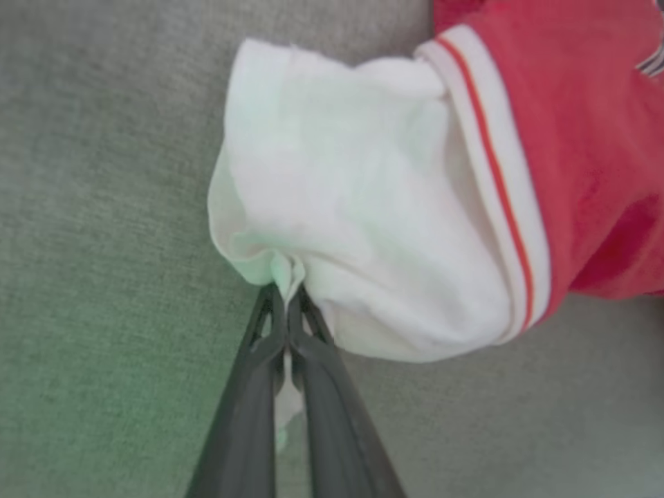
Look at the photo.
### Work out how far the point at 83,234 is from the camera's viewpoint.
8.6 cm.

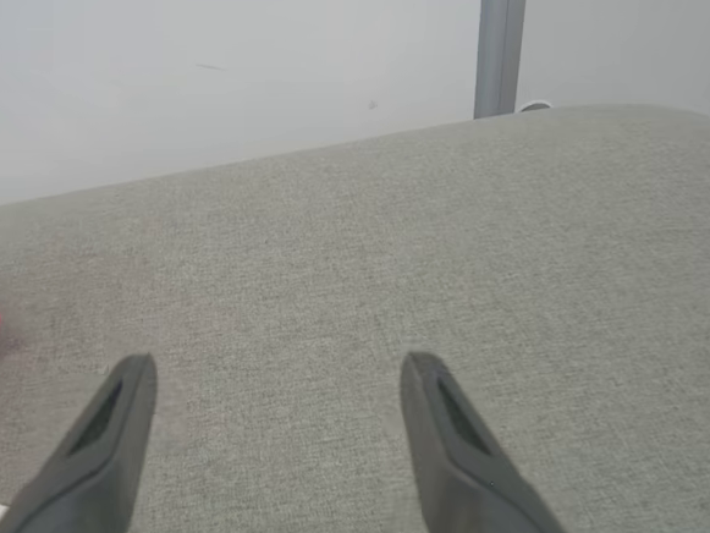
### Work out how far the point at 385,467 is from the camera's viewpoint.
23.1 cm.

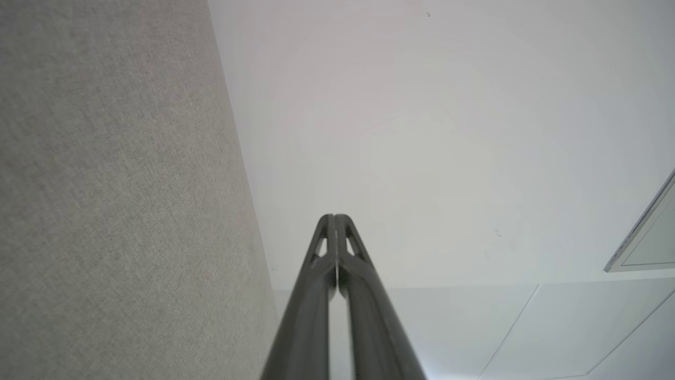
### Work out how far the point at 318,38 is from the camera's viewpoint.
46.9 cm.

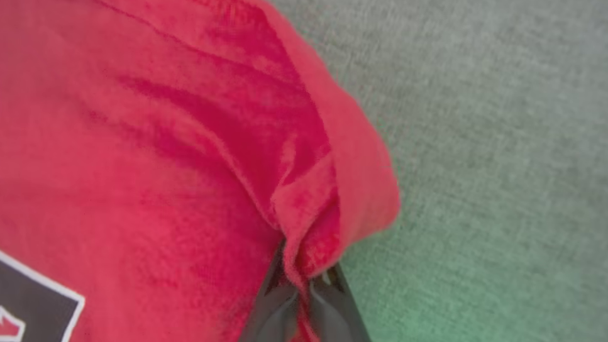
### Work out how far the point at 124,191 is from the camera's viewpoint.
12.0 cm.

